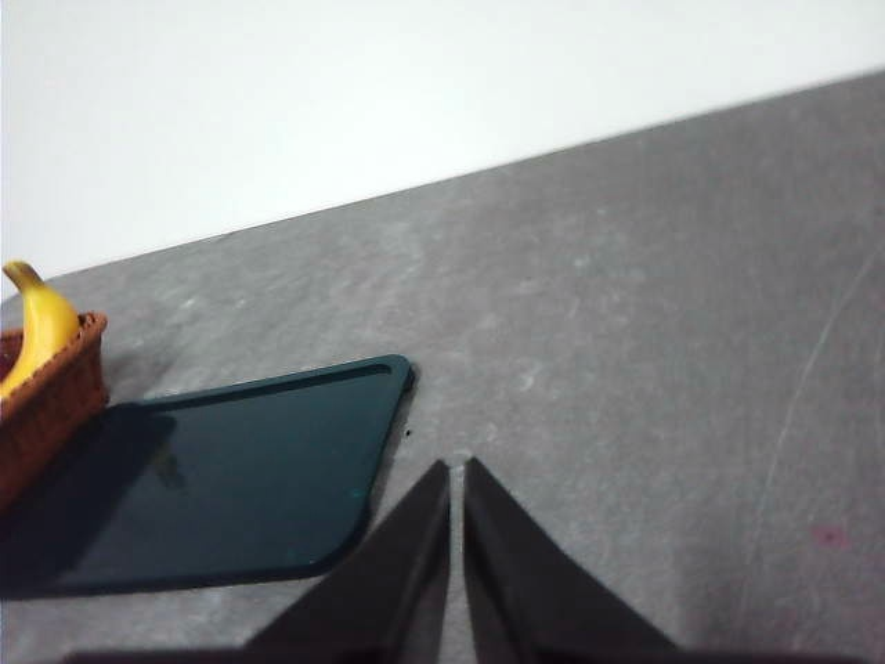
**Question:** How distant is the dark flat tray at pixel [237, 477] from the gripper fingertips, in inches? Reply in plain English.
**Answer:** The gap from the gripper tips to the dark flat tray at pixel [237, 477] is around 10.8 inches.

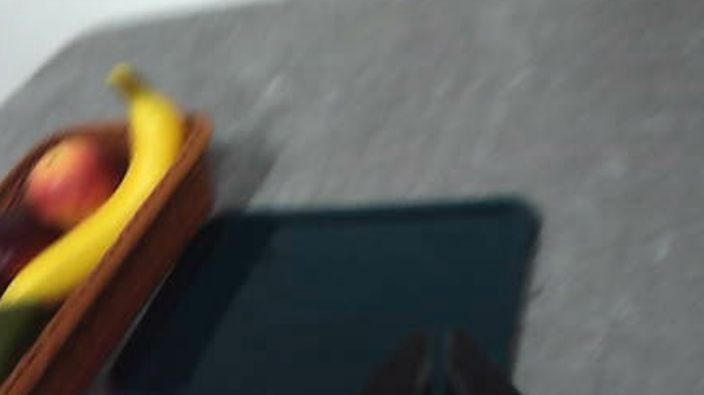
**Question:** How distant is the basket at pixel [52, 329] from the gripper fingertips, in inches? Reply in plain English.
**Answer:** The gap from the gripper tips to the basket at pixel [52, 329] is around 15.5 inches.

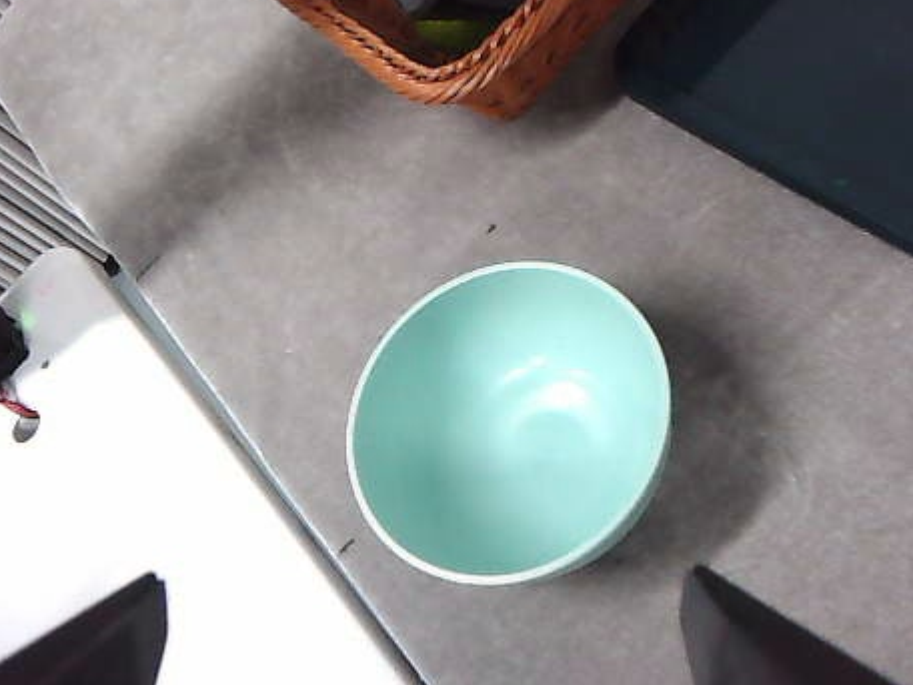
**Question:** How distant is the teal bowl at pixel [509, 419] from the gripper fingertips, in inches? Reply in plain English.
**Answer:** The gap from the gripper tips to the teal bowl at pixel [509, 419] is around 9.9 inches.

